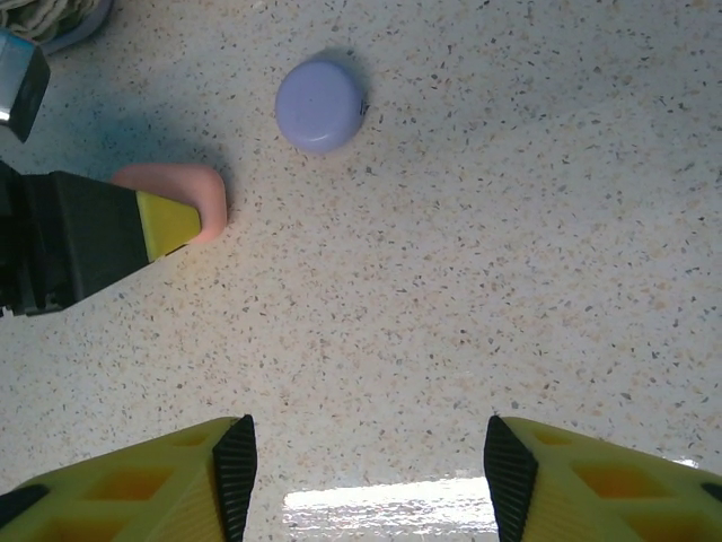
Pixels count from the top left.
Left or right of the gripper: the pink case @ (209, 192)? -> Left
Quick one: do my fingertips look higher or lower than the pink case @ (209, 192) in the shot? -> Lower
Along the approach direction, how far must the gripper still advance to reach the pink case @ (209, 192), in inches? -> Around 6.9 inches
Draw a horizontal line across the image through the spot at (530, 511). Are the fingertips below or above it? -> Above
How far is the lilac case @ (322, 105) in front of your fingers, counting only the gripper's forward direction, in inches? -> Around 6.9 inches
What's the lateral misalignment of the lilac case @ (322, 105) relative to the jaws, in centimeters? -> Left 2.3 centimeters
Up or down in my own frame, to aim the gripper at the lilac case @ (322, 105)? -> Up
